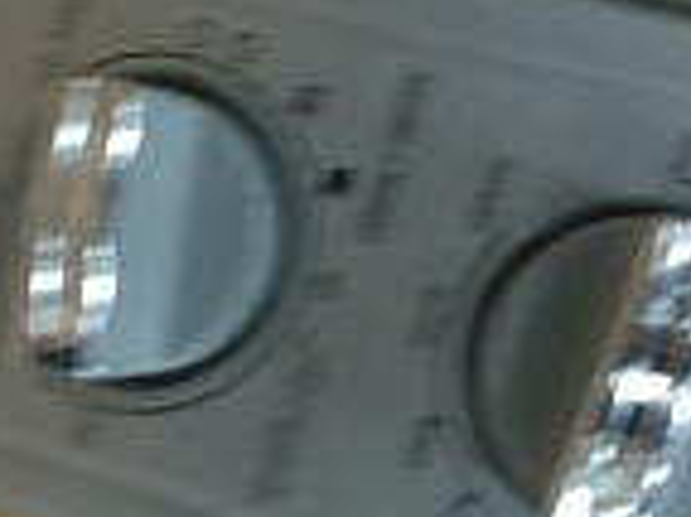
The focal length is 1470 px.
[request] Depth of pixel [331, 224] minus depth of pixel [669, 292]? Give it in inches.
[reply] 1.1 inches
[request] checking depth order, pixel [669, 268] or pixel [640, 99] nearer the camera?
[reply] pixel [669, 268]
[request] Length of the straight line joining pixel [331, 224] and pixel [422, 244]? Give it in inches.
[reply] 0.4 inches
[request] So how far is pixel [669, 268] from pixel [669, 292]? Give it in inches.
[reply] 0.1 inches
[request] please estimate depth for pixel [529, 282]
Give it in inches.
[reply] 6.4 inches
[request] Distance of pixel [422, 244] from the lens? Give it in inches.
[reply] 6.7 inches
